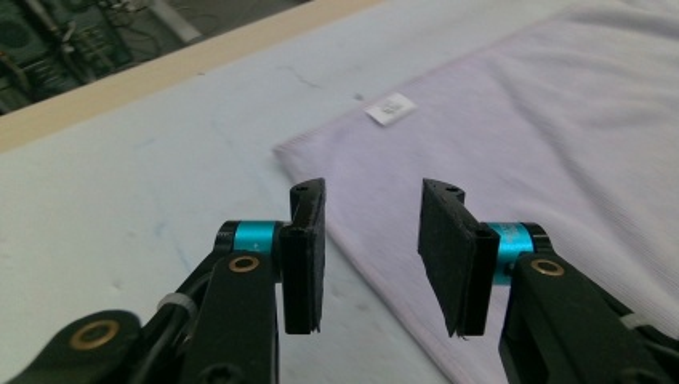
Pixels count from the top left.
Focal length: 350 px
**In this picture, how far from the camera is the point at x=426, y=42, in centimetres?**
approximately 27.6cm

**In this picture, how far from the camera is the point at x=213, y=124, in centimetres?**
approximately 23.2cm

**In this picture, how far from the camera is the point at x=524, y=316, in centimetres?**
approximately 6.6cm

